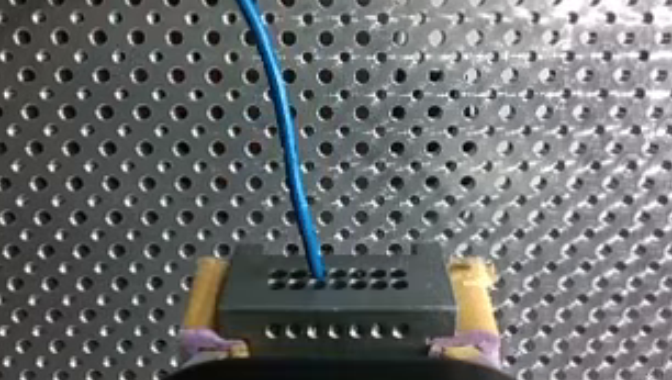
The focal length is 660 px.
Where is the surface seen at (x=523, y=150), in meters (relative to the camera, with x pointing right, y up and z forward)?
(0.101, 0.021, 0.358)

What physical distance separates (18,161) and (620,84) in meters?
0.32

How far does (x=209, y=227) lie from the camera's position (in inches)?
14.31

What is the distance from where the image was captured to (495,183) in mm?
362

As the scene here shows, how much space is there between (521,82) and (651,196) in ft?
0.32

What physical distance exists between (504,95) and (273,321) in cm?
27.2

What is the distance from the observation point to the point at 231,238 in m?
0.36

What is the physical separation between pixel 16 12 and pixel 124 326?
17.7 cm

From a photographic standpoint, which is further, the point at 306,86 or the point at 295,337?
the point at 306,86

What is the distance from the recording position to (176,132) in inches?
13.82

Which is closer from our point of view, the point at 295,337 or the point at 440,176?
the point at 295,337

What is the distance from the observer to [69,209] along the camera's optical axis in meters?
0.36

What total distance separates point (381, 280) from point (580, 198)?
0.922 feet

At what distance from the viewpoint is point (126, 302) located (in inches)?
14.62

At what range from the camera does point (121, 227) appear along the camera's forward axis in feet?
1.19

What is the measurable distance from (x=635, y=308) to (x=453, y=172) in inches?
5.27

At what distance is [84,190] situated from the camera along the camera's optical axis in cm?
35.7

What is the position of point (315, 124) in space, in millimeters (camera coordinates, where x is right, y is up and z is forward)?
(-11, 35, 352)

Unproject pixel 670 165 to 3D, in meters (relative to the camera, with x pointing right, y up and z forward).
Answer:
(0.182, 0.013, 0.362)

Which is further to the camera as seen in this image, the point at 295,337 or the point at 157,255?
the point at 157,255

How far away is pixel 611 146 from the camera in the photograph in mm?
362
